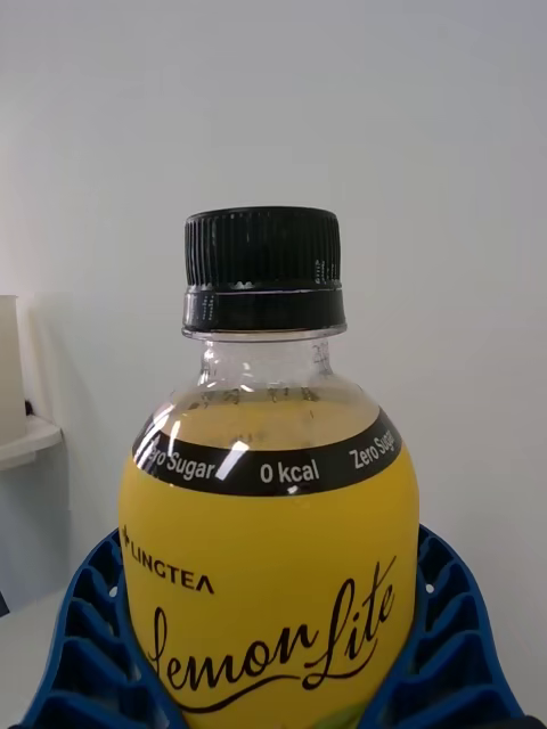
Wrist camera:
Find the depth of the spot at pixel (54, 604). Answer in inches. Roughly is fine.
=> Approximately 28 in.
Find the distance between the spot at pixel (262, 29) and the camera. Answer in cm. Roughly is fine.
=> It's about 26 cm away.
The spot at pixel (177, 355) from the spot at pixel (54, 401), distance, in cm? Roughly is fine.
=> It comes to 41 cm.
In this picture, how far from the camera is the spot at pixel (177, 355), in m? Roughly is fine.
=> Around 0.41 m.
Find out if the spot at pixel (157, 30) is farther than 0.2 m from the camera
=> Yes.
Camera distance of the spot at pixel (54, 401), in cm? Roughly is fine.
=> I'd say 71 cm.
